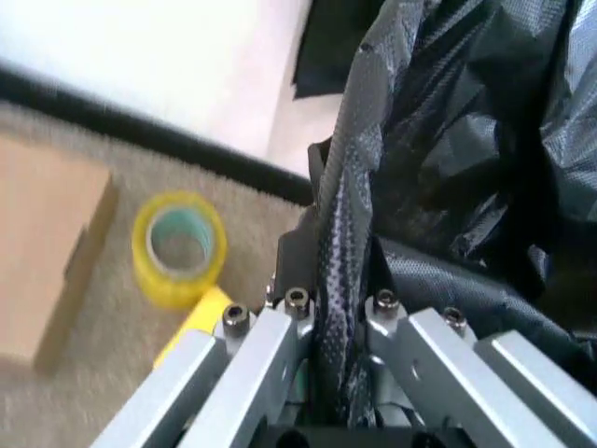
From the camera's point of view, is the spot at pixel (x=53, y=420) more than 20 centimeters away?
yes
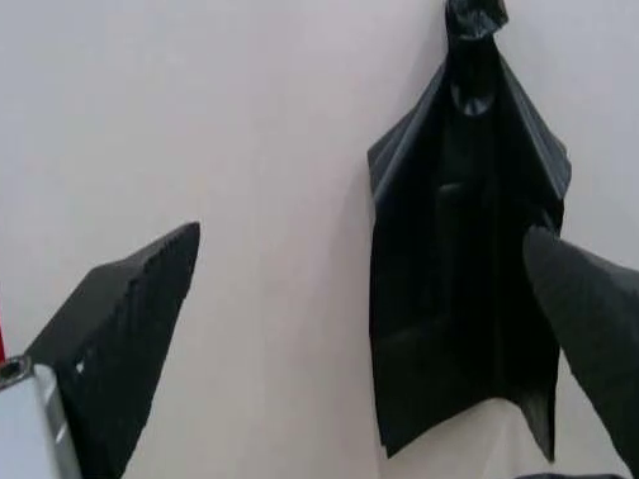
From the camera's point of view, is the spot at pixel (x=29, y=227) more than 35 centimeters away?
yes
